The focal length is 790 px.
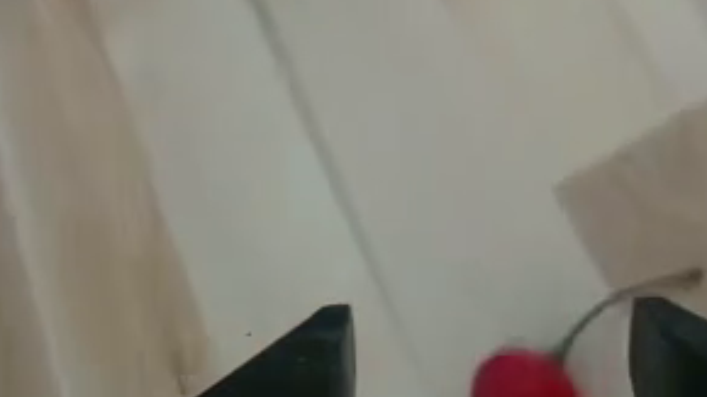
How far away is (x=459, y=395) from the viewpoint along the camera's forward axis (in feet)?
0.540

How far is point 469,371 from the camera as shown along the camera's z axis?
165 mm

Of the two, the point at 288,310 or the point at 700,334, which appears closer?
the point at 700,334

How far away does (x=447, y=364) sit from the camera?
0.549 feet

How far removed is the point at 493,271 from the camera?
0.168 meters

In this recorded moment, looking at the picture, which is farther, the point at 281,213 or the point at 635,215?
the point at 281,213

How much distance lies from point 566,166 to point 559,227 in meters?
0.014

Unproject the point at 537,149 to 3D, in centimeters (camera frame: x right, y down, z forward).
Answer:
(4.1, -1.1, 17.1)

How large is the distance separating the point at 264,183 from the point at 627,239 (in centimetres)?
8.8

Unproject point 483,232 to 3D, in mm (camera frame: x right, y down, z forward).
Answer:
(29, 7, 171)

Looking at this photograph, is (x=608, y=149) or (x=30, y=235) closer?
(x=608, y=149)

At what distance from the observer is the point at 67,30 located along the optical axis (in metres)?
0.240

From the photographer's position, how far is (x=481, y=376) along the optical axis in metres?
0.148

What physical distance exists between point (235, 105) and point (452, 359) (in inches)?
3.45

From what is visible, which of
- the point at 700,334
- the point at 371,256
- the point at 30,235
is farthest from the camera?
the point at 30,235

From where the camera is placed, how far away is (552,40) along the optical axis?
176 mm

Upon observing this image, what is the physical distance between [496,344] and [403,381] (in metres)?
0.022

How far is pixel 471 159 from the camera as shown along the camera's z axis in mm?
177

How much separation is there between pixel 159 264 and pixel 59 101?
0.064m

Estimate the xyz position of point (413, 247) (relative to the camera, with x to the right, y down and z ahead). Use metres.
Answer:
(0.014, 0.011, 0.177)

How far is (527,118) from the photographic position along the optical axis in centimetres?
17.4

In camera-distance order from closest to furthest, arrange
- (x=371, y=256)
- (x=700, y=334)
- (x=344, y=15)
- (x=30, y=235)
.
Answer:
1. (x=700, y=334)
2. (x=371, y=256)
3. (x=344, y=15)
4. (x=30, y=235)

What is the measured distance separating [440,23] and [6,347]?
0.469 ft
